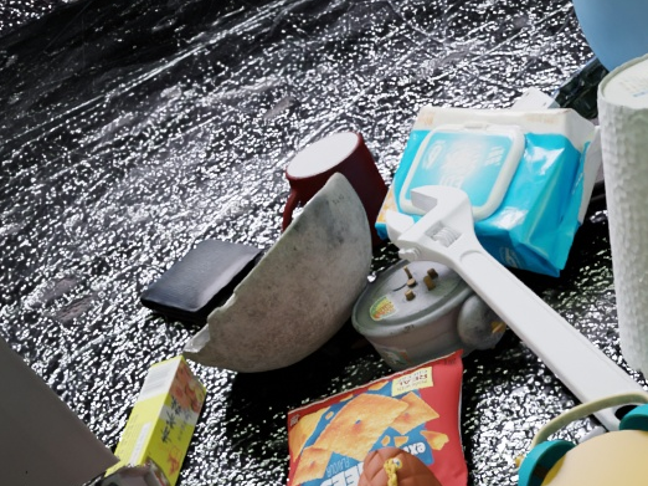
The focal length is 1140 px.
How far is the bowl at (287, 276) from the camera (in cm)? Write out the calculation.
Edge pixels: (349, 181), (193, 361)
Real size: about 17.9 cm
Apparent size = sqrt((349 - 193)^2 + (361 - 181)^2) = 238 px
Depth = focal length * real size / apparent size = 1140 * 17.9 / 238 = 85.7 cm
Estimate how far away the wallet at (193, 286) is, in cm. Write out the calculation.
Edge pixels: (140, 300), (262, 251)
Real size: about 11.8 cm
Apparent size = sqrt((262 - 140)^2 + (300 - 251)^2) = 131 px
Depth = focal length * real size / apparent size = 1140 * 11.8 / 131 = 102.7 cm
